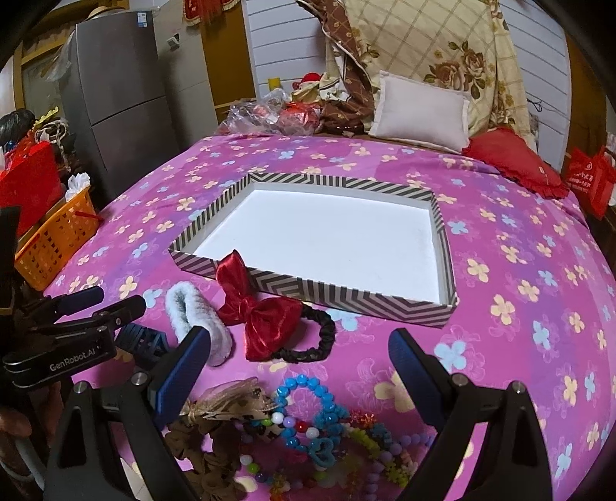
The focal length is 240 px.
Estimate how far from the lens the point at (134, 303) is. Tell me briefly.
Close to 0.156 metres.
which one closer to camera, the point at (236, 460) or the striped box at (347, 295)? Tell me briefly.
Looks like the point at (236, 460).
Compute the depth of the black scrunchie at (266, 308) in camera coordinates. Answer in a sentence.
Its depth is about 0.194 metres.
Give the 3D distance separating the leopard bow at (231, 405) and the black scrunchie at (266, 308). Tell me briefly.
Close to 0.085 metres.
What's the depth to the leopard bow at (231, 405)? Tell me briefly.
0.137 metres from the camera.
